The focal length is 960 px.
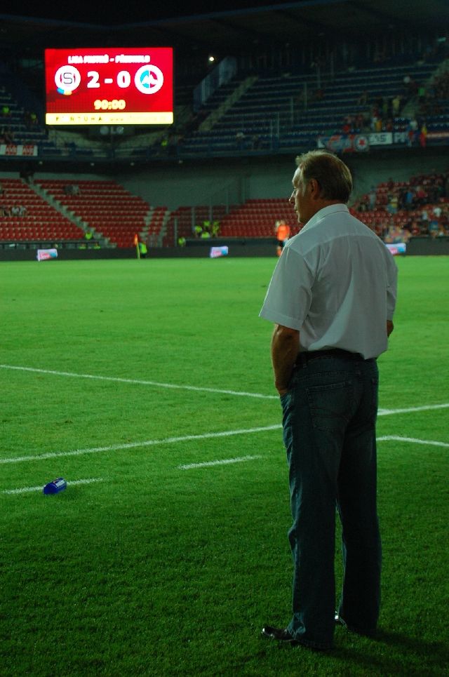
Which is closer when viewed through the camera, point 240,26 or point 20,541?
point 20,541

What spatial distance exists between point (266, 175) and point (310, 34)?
9.57 metres

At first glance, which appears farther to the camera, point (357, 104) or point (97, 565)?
point (357, 104)

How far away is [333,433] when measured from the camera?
370 cm

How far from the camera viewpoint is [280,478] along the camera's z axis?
6.41 metres

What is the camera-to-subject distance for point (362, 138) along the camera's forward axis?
56.1 m

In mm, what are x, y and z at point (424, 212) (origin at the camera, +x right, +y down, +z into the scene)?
(11352, -7183, 54594)

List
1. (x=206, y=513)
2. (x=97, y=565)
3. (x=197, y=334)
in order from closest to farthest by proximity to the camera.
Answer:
(x=97, y=565), (x=206, y=513), (x=197, y=334)

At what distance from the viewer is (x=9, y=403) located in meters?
9.39

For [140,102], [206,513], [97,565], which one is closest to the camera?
[97,565]

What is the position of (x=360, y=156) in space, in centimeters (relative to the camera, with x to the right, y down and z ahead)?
(851, -1138, 5988)

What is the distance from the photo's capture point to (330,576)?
12.4 ft

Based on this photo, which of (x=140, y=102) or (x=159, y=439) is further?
(x=140, y=102)

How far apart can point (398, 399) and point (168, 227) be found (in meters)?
56.1

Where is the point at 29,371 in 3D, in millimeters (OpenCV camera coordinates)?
(-2350, 397, 11547)

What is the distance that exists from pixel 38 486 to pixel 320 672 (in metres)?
3.03

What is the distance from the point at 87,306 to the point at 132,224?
44571mm

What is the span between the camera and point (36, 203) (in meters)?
62.7

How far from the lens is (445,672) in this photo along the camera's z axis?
3590 millimetres

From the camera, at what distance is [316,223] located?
367 centimetres

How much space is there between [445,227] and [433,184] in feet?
15.8

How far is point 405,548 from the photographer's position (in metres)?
4.95

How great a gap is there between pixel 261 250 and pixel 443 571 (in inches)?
2045
